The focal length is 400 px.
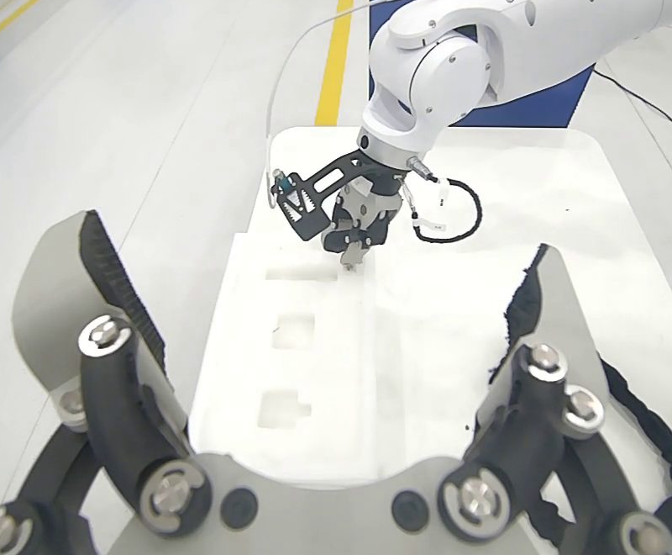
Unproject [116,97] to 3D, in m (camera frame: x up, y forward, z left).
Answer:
(0.907, 1.895, 1.118)

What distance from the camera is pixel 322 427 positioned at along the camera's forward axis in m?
0.437

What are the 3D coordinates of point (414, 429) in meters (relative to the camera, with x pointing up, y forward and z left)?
(-0.165, 0.462, -0.086)

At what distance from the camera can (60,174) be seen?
1.617 meters

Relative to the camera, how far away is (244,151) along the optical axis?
1621 mm

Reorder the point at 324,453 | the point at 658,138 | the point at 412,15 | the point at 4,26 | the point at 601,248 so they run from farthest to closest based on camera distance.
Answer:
the point at 4,26, the point at 658,138, the point at 601,248, the point at 324,453, the point at 412,15

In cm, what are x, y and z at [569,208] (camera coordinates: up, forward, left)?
(10.7, 61.9, -36.5)

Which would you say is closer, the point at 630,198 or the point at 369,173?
the point at 369,173

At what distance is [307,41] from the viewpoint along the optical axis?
2.073 meters

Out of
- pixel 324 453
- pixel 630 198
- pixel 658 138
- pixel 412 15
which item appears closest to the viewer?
pixel 412 15

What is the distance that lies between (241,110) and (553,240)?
1578 millimetres

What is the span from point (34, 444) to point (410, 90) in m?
1.291

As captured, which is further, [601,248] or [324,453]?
[601,248]

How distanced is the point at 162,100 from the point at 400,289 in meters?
1.821

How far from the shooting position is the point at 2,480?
40.45 inches

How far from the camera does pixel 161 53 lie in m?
2.087

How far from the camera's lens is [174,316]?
4.119 feet

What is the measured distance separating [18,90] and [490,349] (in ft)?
8.773

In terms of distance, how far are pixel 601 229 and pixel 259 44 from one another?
208.8 centimetres

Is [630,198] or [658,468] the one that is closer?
[658,468]

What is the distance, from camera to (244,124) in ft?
5.644

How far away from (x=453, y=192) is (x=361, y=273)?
0.228 m

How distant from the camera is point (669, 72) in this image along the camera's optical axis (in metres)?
1.783
